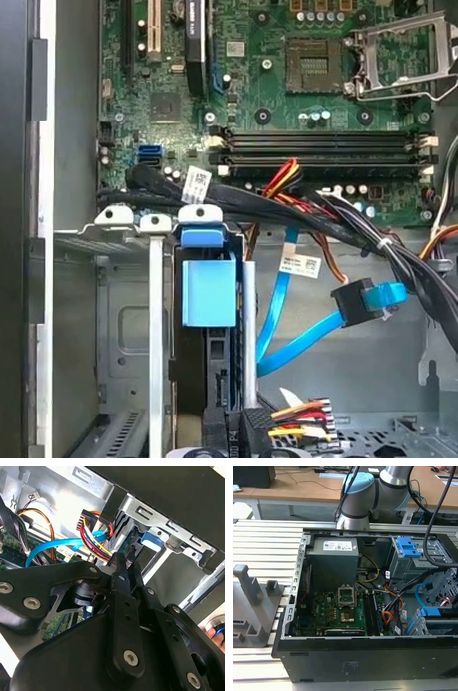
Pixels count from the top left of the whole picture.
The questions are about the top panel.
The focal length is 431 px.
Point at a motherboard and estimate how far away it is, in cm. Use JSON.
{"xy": [296, 65], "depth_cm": 31.3}
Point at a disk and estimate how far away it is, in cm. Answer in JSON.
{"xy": [208, 295], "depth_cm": 16.9}
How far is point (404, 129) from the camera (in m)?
0.312
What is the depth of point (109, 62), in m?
0.314
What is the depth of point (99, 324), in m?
0.321
